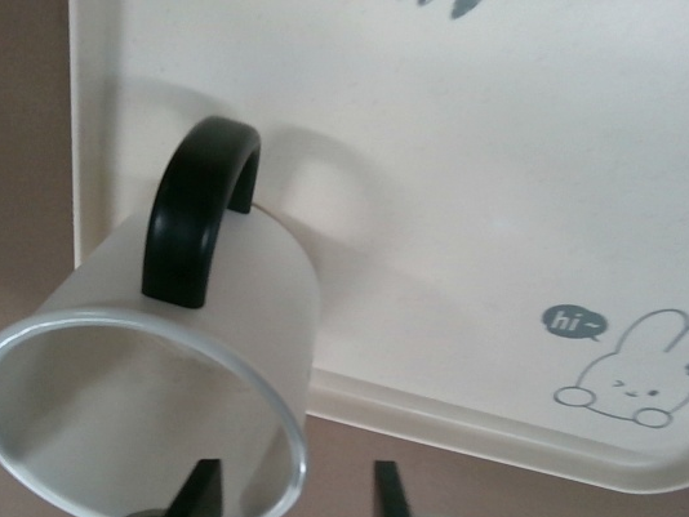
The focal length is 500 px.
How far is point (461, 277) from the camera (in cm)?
19.6
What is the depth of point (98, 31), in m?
0.152
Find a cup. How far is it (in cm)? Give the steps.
Position in the image: (99, 396)
Edge pixels: (59, 507), (304, 253)
Size in pixels = sqrt((304 - 59)**2 + (507 - 253)**2) = 353 px
Actual size ~ 11.6 cm
Depth = focal length * actual size / size in pixels = 500 * 11.6 / 353 = 16.4 cm
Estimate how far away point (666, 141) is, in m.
0.160
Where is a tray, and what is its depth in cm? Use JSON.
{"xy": [498, 177], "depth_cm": 17.1}
